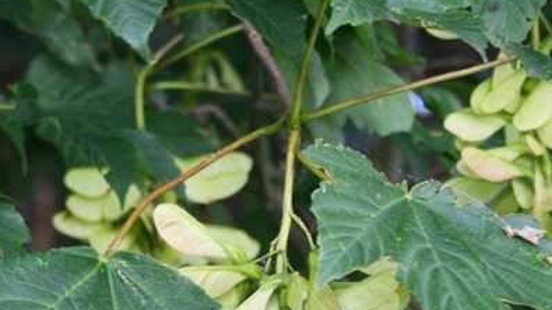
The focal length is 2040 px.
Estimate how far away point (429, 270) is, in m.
0.761
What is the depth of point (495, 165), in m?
0.846
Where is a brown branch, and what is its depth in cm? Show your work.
Location: (186, 178)
Edges: (104, 254), (281, 120)
Apparent span = √((281 − 104)² + (254 − 120)²) = 222 px
True span ≈ 9.4 cm
Distance = focal length × true span / apparent span = 2040 × 9.4 / 222 = 86.4 cm
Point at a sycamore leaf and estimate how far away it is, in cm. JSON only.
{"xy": [403, 6], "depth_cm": 81.4}
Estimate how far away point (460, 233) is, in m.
0.782
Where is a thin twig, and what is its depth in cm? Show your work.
Location: (403, 88)
Edges: (302, 116), (512, 57)
Apparent span = √((512 − 302)² + (116 − 57)²) = 218 px
True span ≈ 9.3 cm
Distance = focal length × true span / apparent span = 2040 × 9.3 / 218 = 87.0 cm
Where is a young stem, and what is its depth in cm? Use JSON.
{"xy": [295, 138], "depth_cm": 84.9}
